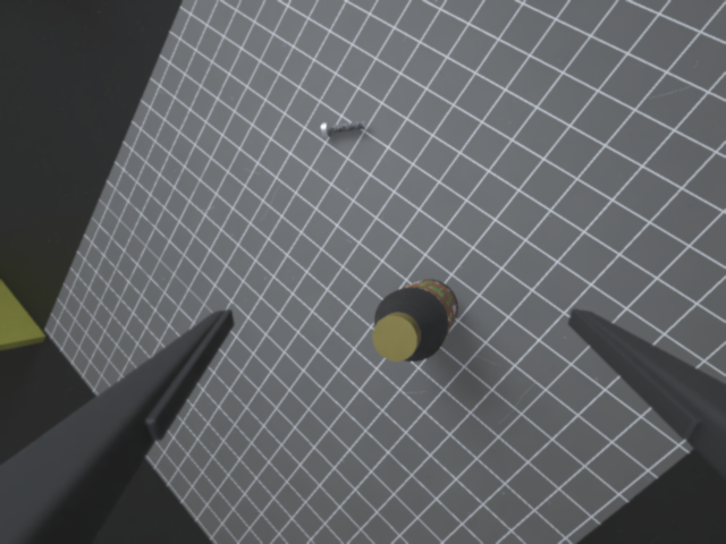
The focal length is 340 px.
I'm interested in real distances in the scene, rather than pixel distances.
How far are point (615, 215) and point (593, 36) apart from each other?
0.502ft

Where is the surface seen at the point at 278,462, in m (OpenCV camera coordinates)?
(-0.107, 0.242, 0.427)

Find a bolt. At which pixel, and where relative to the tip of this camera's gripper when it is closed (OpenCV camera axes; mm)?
[340,127], offset (-34, -167, 270)

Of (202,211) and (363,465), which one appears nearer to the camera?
(363,465)

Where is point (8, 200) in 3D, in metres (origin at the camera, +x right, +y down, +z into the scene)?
(-2.143, -0.435, 2.037)

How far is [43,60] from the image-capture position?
72.58 inches

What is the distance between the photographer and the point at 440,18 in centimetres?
32.8

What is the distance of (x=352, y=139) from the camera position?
0.367 metres

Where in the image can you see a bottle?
(414,321)

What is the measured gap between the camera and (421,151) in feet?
1.122

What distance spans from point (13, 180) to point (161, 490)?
6.524 feet

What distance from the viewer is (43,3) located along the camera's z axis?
71.50 inches

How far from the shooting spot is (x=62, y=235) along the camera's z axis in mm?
1871

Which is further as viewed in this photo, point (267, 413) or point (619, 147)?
point (267, 413)

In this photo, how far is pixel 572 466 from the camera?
0.310 m

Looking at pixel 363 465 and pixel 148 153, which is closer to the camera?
pixel 363 465

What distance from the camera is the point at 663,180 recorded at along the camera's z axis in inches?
10.82

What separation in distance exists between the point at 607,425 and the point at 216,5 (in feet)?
2.063

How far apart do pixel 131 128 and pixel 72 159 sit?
6.055 feet
